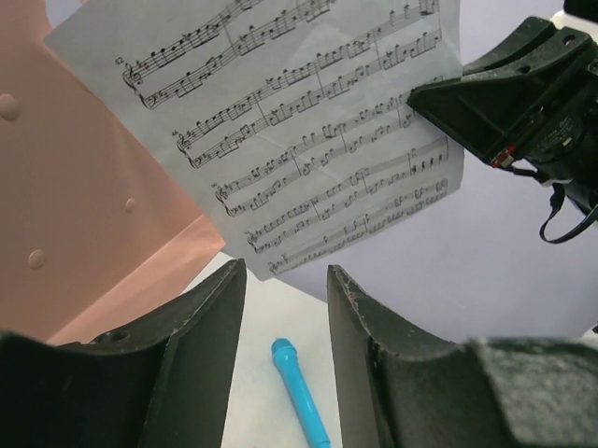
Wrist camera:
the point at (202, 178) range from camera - 0.220 m.
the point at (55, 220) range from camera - 0.164 m.
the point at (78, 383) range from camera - 0.045 m.
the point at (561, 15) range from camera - 0.275 m.
